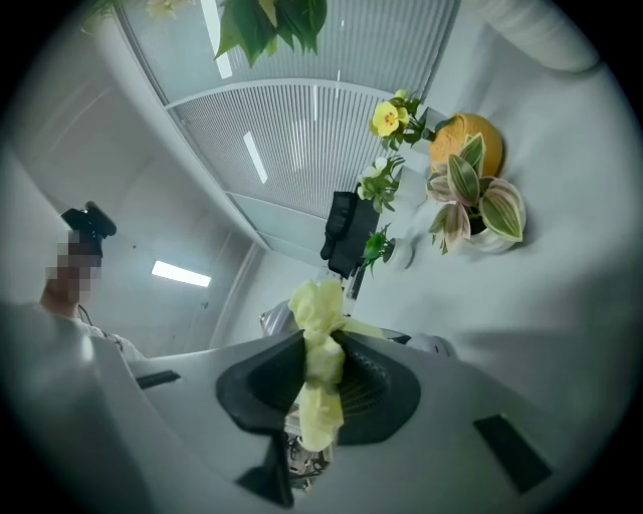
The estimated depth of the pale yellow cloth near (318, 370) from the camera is 0.08 m.
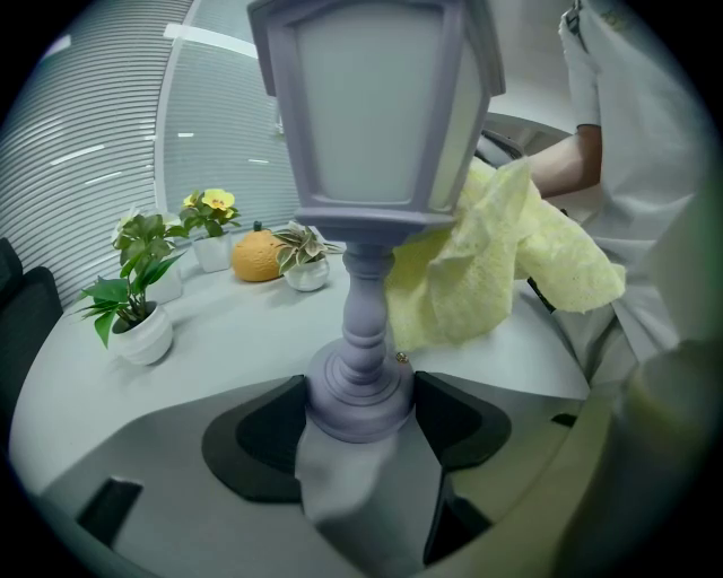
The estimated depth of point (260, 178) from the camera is 0.66 m.
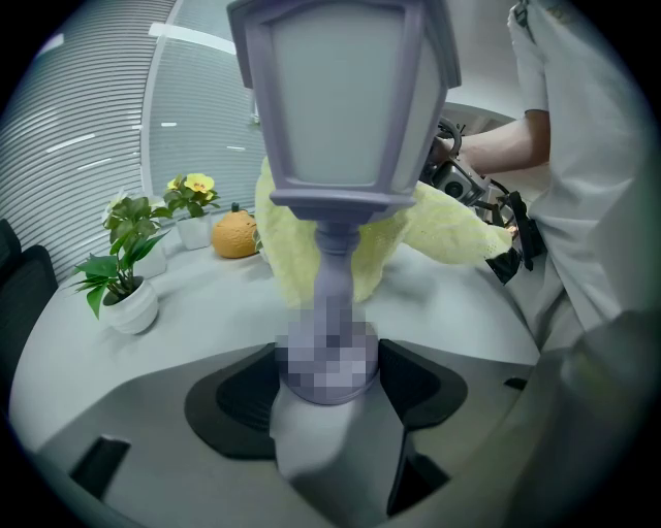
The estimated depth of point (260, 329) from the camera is 0.13 m.
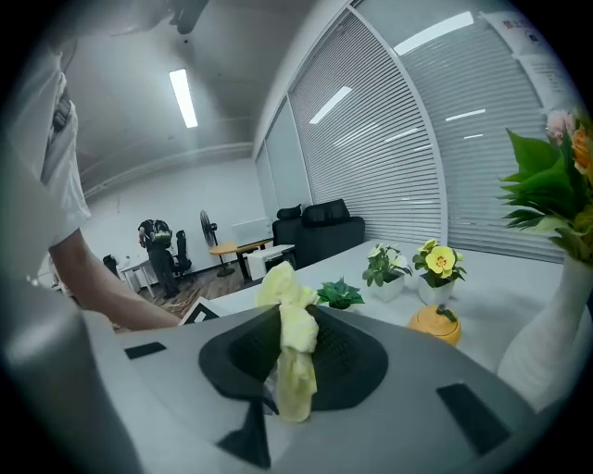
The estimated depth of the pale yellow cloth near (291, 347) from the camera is 0.09 m.
